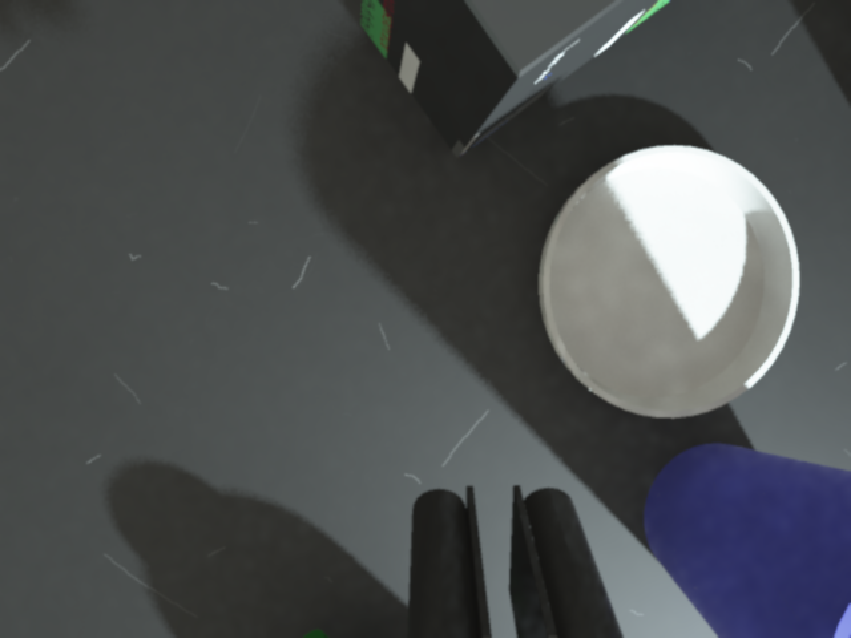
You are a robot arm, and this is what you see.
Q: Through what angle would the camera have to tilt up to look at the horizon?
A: 83°
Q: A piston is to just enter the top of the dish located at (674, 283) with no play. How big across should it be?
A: 8.2 centimeters
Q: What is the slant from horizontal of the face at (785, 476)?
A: 83°
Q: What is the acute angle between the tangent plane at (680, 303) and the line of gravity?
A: 90°
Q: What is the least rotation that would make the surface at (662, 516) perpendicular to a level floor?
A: 7°
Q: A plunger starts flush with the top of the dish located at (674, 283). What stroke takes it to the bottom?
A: 1.0 centimeters
